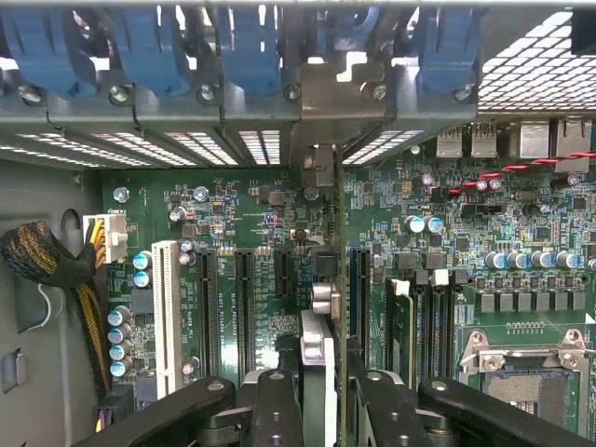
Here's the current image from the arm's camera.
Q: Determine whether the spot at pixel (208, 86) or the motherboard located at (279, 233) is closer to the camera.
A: The spot at pixel (208, 86)
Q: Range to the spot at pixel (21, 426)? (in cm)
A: 14.2 cm
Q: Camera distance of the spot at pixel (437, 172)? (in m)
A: 0.198 m
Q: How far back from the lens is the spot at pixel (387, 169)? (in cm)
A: 19.7 cm
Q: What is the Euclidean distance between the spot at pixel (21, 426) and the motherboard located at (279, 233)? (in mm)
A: 135 mm
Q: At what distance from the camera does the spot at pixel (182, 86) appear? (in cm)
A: 8.1 cm
